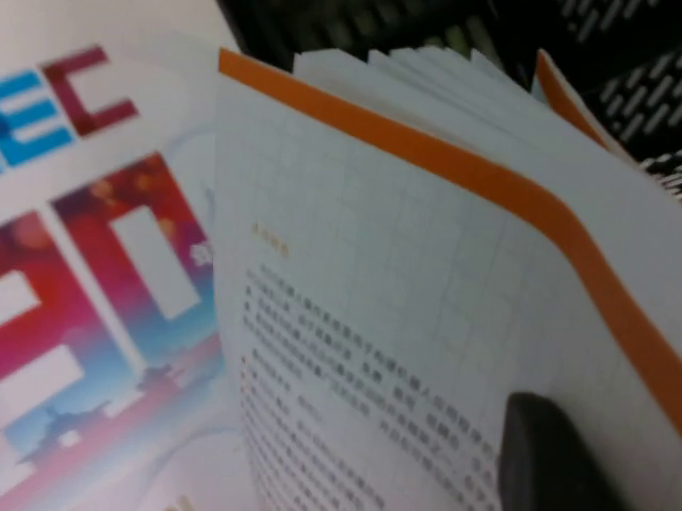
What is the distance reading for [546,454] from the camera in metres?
0.089

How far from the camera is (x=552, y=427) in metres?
0.097

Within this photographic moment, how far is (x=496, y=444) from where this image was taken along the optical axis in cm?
12.7

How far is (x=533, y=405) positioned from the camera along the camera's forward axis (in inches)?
4.17
